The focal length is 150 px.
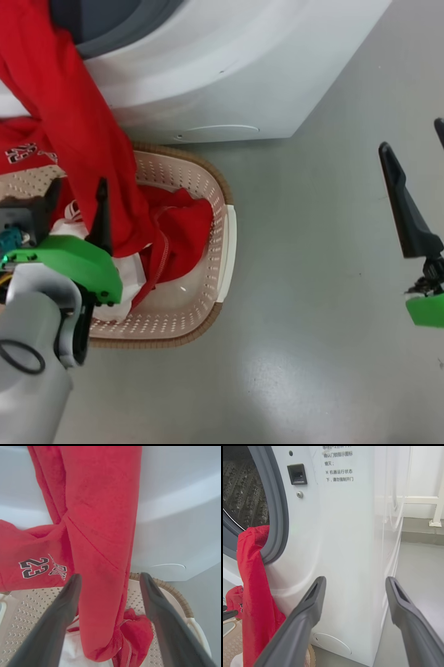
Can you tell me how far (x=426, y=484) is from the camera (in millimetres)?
798

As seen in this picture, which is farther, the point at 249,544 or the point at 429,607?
the point at 429,607

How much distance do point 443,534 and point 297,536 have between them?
86.3cm

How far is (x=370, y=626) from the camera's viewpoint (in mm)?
244

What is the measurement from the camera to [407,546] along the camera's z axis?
852 mm

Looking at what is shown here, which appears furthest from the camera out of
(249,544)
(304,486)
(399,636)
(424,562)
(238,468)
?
(424,562)

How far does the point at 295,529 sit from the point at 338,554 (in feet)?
0.260

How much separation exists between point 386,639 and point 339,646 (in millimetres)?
183

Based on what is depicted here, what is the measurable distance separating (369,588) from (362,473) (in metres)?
0.137

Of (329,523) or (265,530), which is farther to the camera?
(265,530)

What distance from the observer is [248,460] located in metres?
0.533

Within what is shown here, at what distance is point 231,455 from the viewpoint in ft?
1.564

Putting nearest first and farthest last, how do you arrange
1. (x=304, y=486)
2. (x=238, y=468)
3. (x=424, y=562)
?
(x=304, y=486) < (x=238, y=468) < (x=424, y=562)

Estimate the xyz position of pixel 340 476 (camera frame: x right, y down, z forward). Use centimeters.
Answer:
(0.7, -7.3, 13.6)

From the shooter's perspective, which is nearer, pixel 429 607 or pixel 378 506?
pixel 378 506

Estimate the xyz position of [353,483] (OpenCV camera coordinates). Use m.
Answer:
(0.018, -0.066, 0.134)

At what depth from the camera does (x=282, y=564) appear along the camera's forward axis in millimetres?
295

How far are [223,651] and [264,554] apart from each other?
1.048 feet

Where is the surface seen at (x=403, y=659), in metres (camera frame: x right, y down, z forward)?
(0.186, 0.277, 0.376)

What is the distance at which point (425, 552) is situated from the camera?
774 millimetres

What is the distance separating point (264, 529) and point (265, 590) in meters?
0.121

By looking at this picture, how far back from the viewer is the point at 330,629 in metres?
0.304

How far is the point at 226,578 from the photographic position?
412 millimetres
